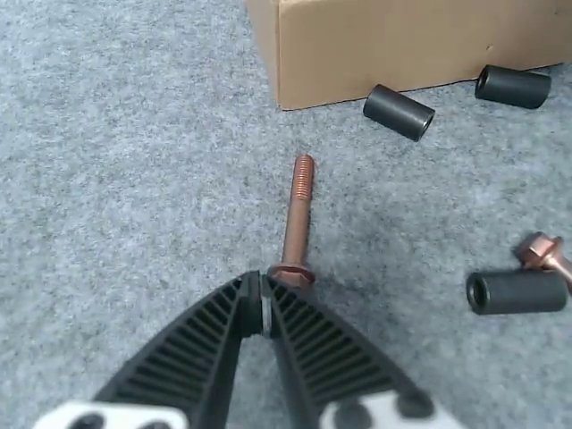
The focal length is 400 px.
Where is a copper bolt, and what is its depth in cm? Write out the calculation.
Position in the image: (539, 250)
Edges: (544, 269), (559, 236)
Size in pixels = √((559 - 544)² + (269 - 236)²) = 36 px
Physical size ≈ 1.6 cm
Depth = focal length × physical size / size in pixels = 400 × 1.6 / 36 = 17.8 cm
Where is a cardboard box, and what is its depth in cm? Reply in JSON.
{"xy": [326, 49], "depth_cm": 20.3}
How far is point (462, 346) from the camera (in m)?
0.171
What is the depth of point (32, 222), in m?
0.196
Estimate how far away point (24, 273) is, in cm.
18.3
